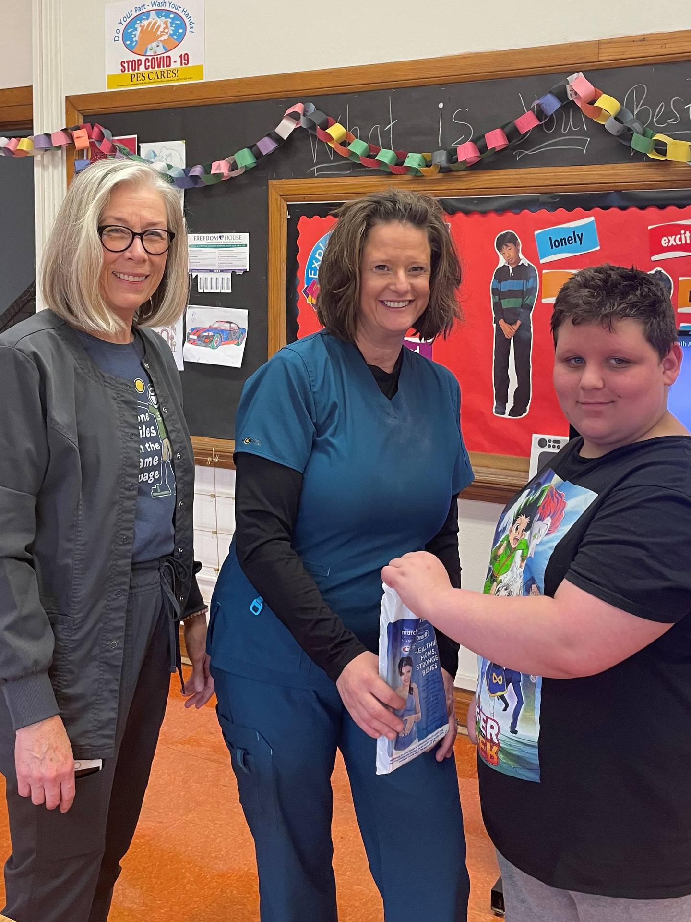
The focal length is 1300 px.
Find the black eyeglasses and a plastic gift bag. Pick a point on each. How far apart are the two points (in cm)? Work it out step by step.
Black eyeglasses: at (127, 239), depth ~ 219.4 cm
Plastic gift bag: at (410, 683), depth ~ 204.3 cm
Gap across the image ~ 86.5 cm
Depth gap = 219.4 - 204.3 = 15.1 cm
Straight-line distance = sqrt(gap across the image**2 + depth gap**2) = sqrt(86.5**2 + 15.1**2) = 87.8 cm
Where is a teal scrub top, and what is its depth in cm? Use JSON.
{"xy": [341, 488], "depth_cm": 209.6}
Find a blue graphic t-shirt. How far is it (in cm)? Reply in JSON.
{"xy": [149, 448], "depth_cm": 221.1}
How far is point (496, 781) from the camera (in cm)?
193.2
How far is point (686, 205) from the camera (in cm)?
320.4
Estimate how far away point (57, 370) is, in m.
2.070
